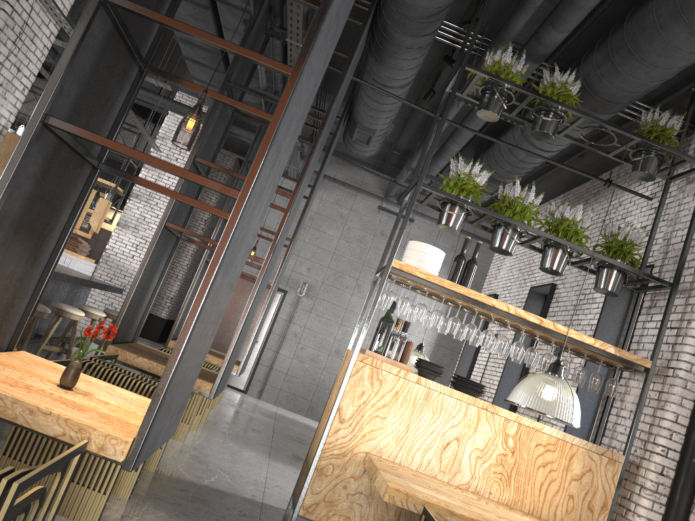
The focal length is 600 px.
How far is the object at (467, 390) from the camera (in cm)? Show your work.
Endpoints: (449, 386), (484, 392)
Physical size ≈ 29.5 cm
Size in the image = √((484 - 449)² + (392 - 386)²) = 36 px
Depth = focal length × physical size / size in the image = 600 × 29.5 / 36 = 491.7 cm
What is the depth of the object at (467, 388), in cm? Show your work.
Endpoints: (451, 380), (484, 393)
Physical size ≈ 29.3 cm
Size in the image = √((484 - 451)² + (393 - 380)²) = 35 px
Depth = focal length × physical size / size in the image = 600 × 29.3 / 35 = 502.3 cm
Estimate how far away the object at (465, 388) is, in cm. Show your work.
Endpoints: (450, 383), (485, 390)
Physical size ≈ 29.4 cm
Size in the image = √((485 - 450)² + (390 - 383)²) = 36 px
Depth = focal length × physical size / size in the image = 600 × 29.4 / 36 = 490.0 cm
